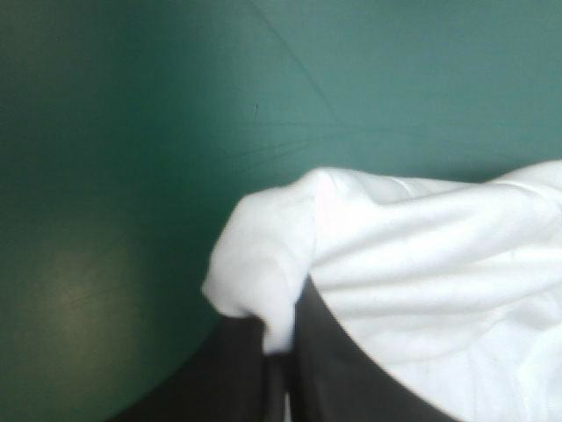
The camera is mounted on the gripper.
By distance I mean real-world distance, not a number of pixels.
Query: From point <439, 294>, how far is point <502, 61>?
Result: Around 0.151 m, point to point.
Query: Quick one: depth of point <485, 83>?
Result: Close to 0.266 m.
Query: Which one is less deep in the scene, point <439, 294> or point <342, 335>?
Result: Point <342, 335>.
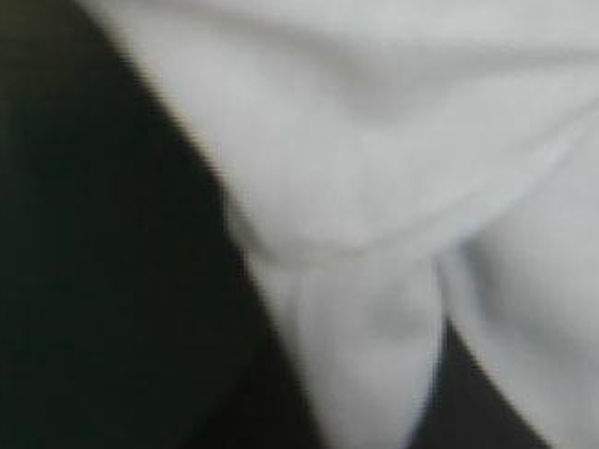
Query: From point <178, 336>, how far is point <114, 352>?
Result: Around 0.009 m, point to point.
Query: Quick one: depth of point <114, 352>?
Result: Close to 0.126 m.
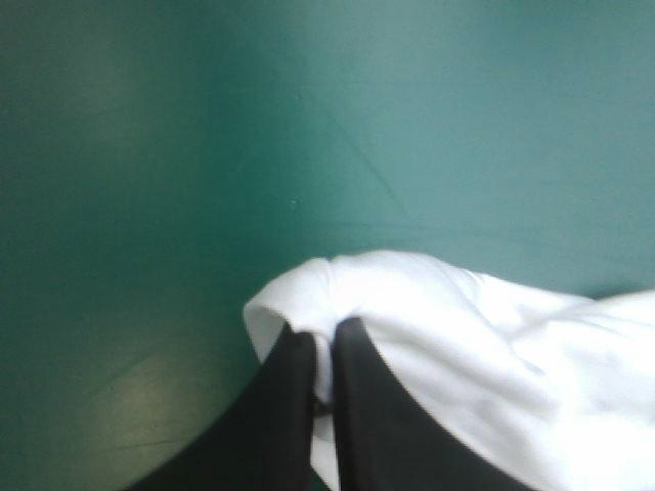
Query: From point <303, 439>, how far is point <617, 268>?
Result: Around 0.182 m, point to point.
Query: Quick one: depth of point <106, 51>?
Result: Close to 0.242 m.
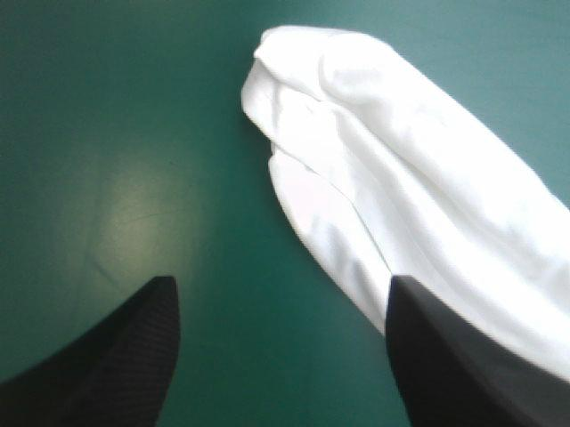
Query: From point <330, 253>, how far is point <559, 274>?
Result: Around 0.103 m, point to point.
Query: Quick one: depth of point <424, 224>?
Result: Close to 0.208 m.
